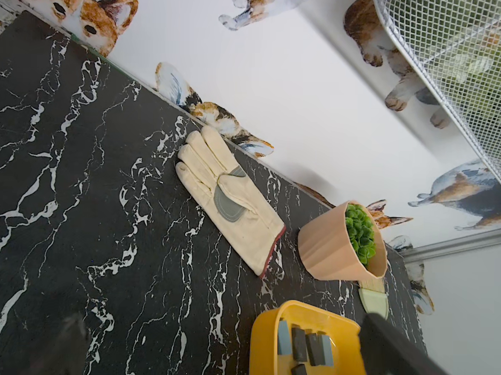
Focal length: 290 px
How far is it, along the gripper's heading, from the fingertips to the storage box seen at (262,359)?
About 6.7 inches
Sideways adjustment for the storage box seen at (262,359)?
Right by 1.9 inches
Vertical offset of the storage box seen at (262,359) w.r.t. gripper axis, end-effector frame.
Down by 11.8 inches
